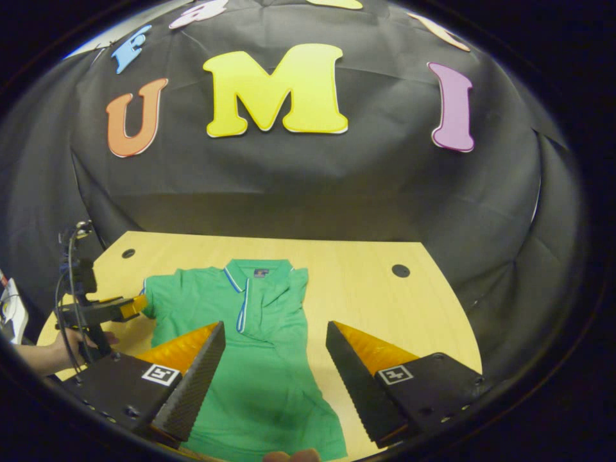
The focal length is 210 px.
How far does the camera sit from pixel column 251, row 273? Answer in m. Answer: 0.490 metres
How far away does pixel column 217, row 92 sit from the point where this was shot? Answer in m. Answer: 0.355 metres
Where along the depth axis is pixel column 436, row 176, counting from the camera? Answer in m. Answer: 0.452 metres
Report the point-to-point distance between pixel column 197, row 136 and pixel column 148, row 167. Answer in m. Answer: 0.208 metres
